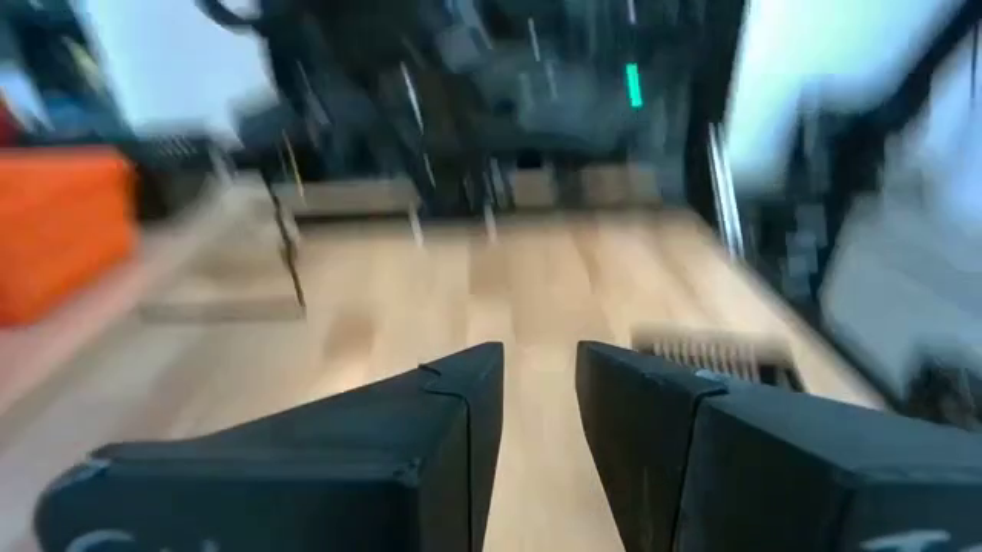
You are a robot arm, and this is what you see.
left-right and up-down from the gripper axis to the orange shelf basket at (x=66, y=184) ... 243 mm left, then 14 mm up
end effector to the orange shelf basket at (x=66, y=184) axial ... 171 mm
